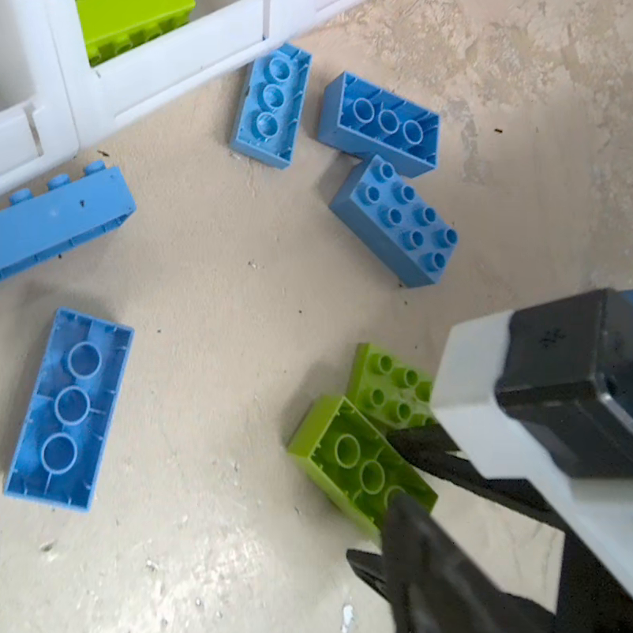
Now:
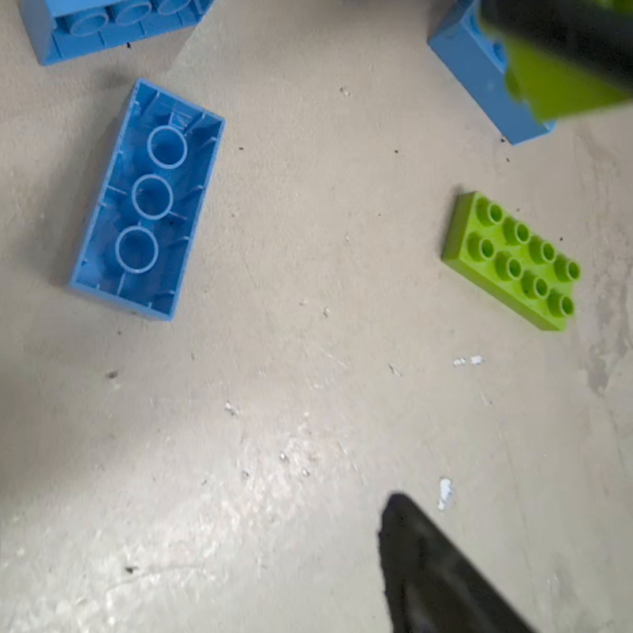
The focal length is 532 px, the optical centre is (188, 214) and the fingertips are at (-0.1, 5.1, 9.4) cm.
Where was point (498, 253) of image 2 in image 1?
[388, 400]
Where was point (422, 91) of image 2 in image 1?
[324, 251]
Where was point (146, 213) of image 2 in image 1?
[66, 420]
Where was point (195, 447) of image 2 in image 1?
[120, 603]
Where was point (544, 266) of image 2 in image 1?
[429, 403]
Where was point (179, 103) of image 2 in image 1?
[95, 321]
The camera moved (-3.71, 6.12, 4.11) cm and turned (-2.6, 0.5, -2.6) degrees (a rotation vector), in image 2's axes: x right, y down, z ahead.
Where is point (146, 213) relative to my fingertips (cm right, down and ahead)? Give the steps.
Same point in image 1: (66, 420)
Lens distortion: small, but non-square pixels can throw off triangulation
Depth by eye ≈ 16.6 cm
Right of the camera = (x − centre x) × depth ÷ focal length = (146 − 188) × 16.6 ÷ 532 = -1.3 cm
Down from the camera = (y − centre y) × depth ÷ focal length = (213 − 214) × 16.6 ÷ 532 = 0.0 cm
Offset = (right, down, depth) − fingertips = (-1.3, 0.0, 16.6) − (-0.1, 5.1, 9.4) = (-1.2, -5.1, 7.2) cm
Is that point where the fingertips would close? no
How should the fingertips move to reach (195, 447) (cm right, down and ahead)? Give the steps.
Same point in image 1: (120, 603)
Lens distortion: small, but non-square pixels can throw off triangulation
Depth by eye ≈ 17.5 cm
Right of the camera ≈ 0.2 cm
Down from the camera ≈ 7.2 cm
Offset = (right, down, depth) − fingertips = (0.2, 7.2, 17.5) − (-0.1, 5.1, 9.4) = (0.3, 2.1, 8.1) cm
Is that point where the fingertips would close? no
